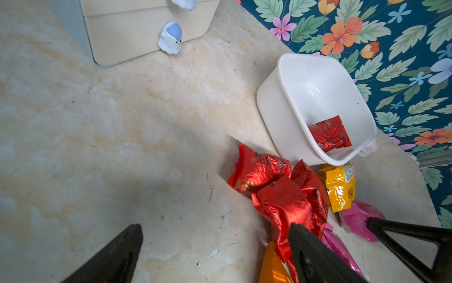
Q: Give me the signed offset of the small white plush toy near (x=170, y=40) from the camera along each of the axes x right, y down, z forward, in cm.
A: -5.8, -11.1, 18.5
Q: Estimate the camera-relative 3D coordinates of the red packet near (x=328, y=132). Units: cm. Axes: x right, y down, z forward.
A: 17.9, -1.5, 25.8
